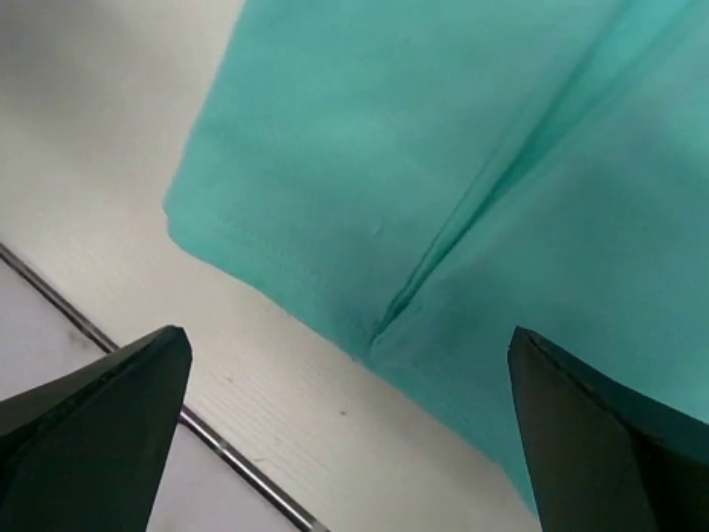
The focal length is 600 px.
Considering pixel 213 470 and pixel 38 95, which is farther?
pixel 213 470

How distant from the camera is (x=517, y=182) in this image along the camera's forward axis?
20.0 centimetres

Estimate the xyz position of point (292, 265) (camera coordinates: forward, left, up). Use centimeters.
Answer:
(25.1, 2.6, 0.0)

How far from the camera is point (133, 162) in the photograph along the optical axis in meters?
0.267

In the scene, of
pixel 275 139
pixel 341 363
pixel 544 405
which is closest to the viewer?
pixel 544 405

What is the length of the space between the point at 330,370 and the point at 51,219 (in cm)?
16.2

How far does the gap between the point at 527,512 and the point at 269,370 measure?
0.129m

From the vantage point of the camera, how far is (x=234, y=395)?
0.963ft

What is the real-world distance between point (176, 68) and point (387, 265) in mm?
115

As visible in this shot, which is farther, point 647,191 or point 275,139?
point 275,139

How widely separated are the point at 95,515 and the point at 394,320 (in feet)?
0.491

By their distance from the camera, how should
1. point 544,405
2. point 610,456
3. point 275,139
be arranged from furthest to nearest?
1. point 275,139
2. point 544,405
3. point 610,456

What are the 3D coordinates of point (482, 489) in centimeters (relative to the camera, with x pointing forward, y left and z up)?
(25.2, -5.5, -9.6)

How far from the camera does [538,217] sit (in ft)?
0.661

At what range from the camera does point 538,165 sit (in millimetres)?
195

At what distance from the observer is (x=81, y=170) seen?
0.924 ft

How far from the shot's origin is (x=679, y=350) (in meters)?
0.197

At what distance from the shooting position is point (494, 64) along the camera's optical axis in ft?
0.624

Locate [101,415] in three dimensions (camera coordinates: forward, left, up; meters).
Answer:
(0.104, 0.044, -0.026)

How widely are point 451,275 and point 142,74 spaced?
0.492ft

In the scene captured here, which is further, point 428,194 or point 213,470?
point 213,470

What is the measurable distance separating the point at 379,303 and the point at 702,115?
0.128 metres

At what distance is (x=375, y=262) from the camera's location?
23.4cm
